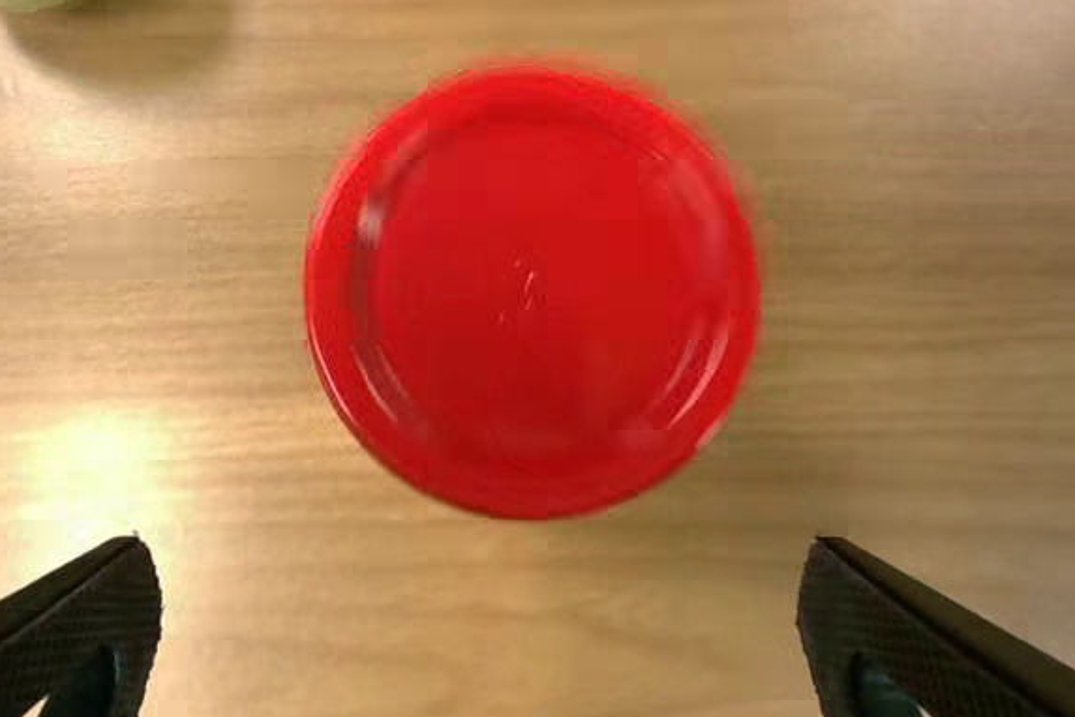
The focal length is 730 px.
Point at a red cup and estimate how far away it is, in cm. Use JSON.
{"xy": [531, 276], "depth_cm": 9.8}
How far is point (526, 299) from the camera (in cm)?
9.7
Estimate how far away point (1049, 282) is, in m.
0.21
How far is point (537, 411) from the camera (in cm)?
9.7
